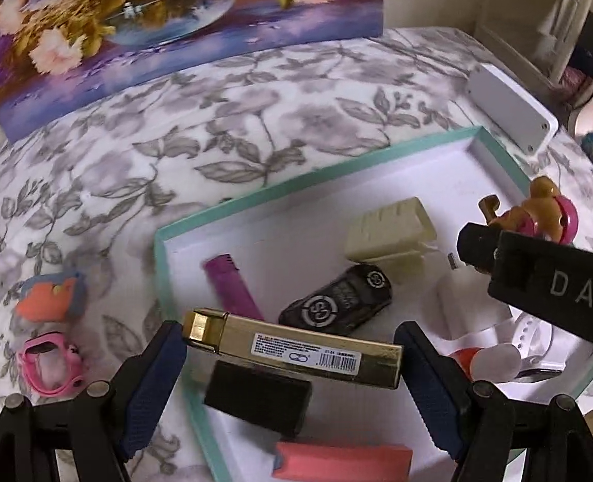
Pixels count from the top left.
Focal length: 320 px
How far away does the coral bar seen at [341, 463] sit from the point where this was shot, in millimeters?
121 mm
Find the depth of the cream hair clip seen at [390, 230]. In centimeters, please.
17.8 cm
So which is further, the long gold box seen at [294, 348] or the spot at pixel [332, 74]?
The spot at pixel [332, 74]
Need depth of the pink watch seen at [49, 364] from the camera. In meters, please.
0.182 m
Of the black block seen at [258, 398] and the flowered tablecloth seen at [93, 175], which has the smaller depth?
The black block
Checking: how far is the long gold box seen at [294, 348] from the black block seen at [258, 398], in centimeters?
6.1 cm
